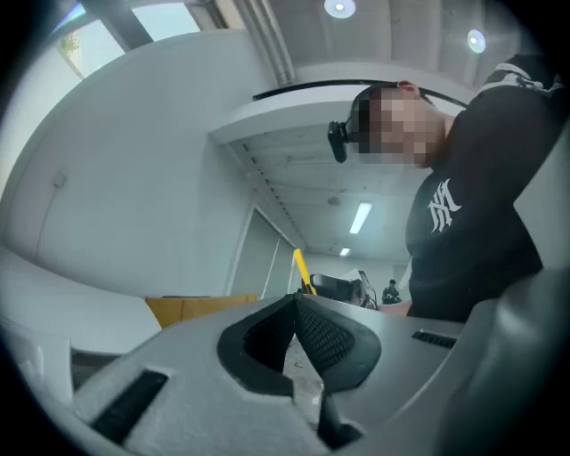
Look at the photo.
Which sits closer to the camera, the point at (256, 182) or the point at (207, 141), in this frame?
The point at (207, 141).
Depth-wise, which is further back, the point at (207, 304) or the point at (278, 175)?
The point at (278, 175).
Pick the nearer of the point at (193, 291) and the point at (325, 117).
The point at (325, 117).
Distance of the point at (199, 199) from the lens?
1.26 metres.
